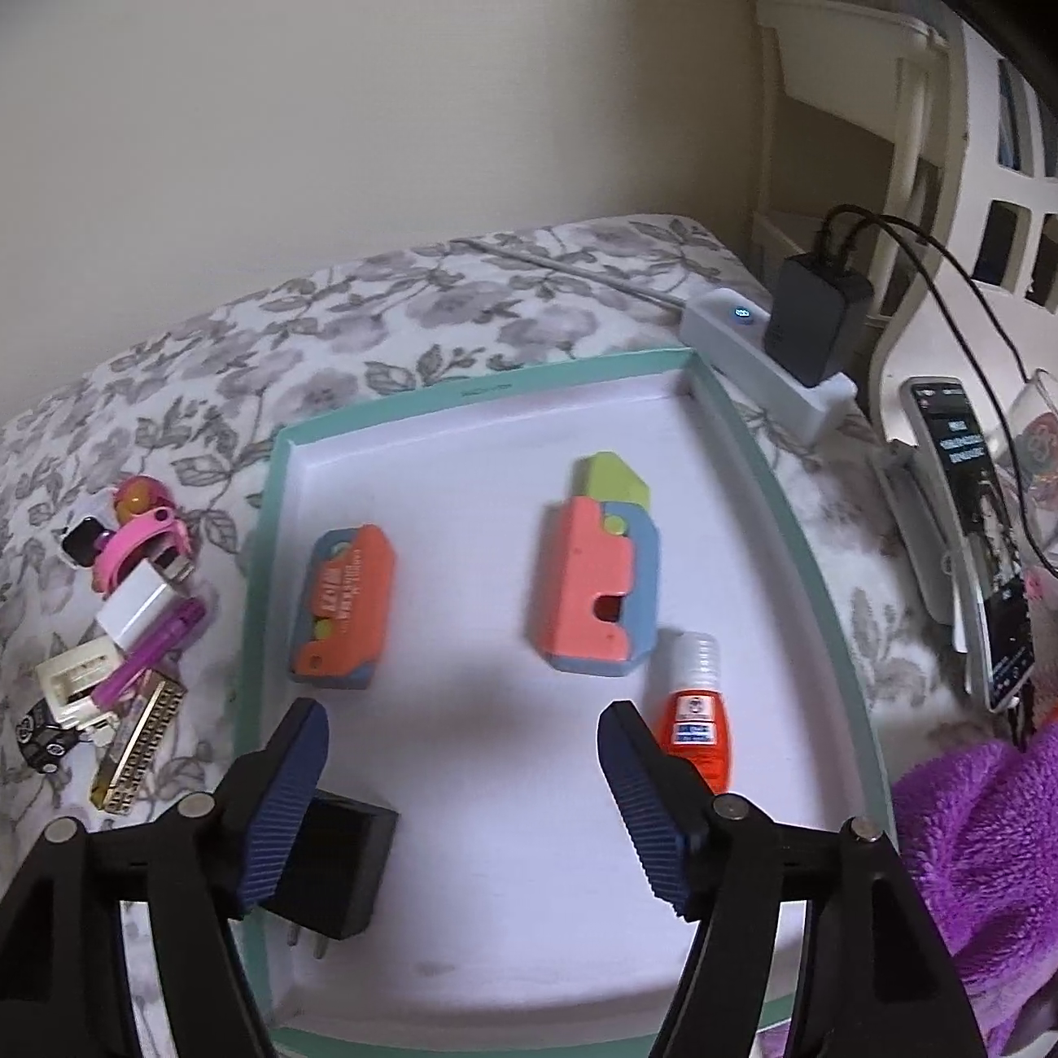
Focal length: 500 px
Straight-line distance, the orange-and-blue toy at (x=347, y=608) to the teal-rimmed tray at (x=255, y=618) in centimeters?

approx. 4.3 centimeters

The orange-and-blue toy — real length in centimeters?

approx. 7.1 centimeters

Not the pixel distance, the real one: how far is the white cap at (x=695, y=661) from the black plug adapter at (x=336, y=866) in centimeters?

approx. 14.1 centimeters

